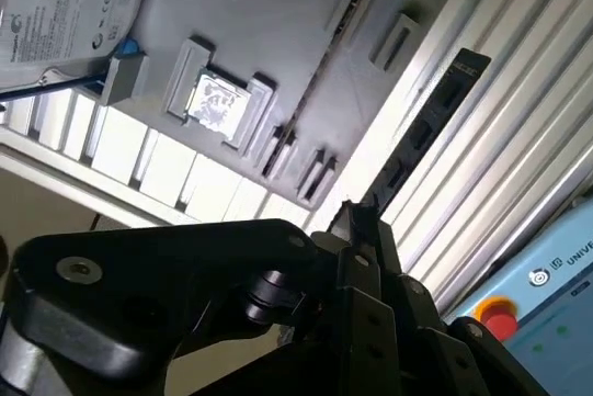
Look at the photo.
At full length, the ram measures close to 60 mm.
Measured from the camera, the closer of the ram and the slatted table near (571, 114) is the ram.
